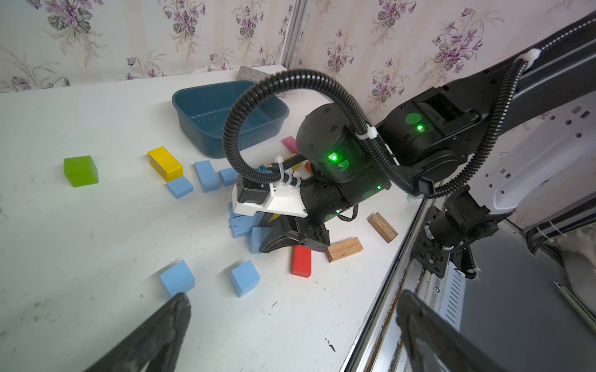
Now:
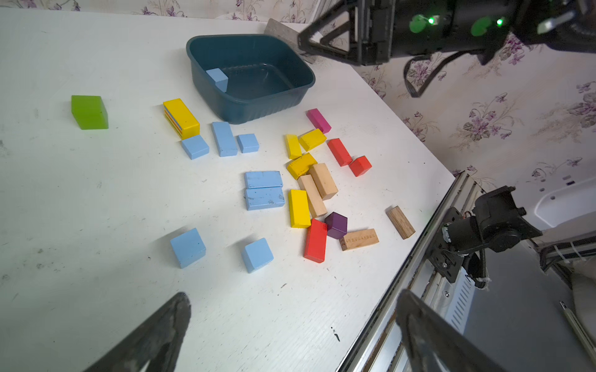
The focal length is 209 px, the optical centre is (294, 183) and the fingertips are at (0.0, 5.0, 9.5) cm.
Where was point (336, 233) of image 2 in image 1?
[320, 246]
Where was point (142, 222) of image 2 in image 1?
[133, 263]
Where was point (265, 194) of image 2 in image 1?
[248, 220]
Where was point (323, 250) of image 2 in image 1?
[309, 264]
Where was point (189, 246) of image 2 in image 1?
[178, 278]
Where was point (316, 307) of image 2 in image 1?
[308, 321]
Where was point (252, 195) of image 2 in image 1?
[236, 223]
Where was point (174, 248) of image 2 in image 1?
[164, 283]
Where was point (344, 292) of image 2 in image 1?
[334, 302]
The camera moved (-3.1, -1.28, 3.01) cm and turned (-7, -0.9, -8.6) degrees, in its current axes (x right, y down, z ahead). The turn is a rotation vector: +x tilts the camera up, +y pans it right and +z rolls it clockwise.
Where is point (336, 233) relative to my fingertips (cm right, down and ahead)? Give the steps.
In image 1: (320, 246)
Lens distortion: small
Without the rotation = (320, 246) rotated by (7, 0.9, 8.6) degrees = (315, 222)
Parallax in x = 315 - 336 = -21 px
Pixels from centre = 315 - 294 = 21 px
Depth = (focal length · move right - pixels from centre · move ahead) / parallax = (209 · (-3.1) - 21 · 3.01) / (-21) = (-647.9 - 63.21) / (-21) = -711.11 / (-21) = 33.9 cm
Right of the camera ≈ 6.8 cm
Down from the camera ≈ 7.6 cm
From the fingertips = (right, down, depth) - fingertips = (6.8, 7.6, 33.9) - (0.0, 5.0, 9.5) = (6.8, 2.6, 24.4) cm
Would closing now pinch that exact spot? no
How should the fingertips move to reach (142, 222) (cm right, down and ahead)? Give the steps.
In image 1: (133, 263)
Lens distortion: small, but non-square pixels can throw off triangulation
Depth ≈ 26.4 cm
Right of the camera ≈ -19.1 cm
Down from the camera ≈ 4.7 cm
From the fingertips = (right, down, depth) - fingertips = (-19.1, 4.7, 26.4) - (0.0, 5.0, 9.5) = (-19.1, -0.3, 16.9) cm
Would closing now pinch that exact spot? no
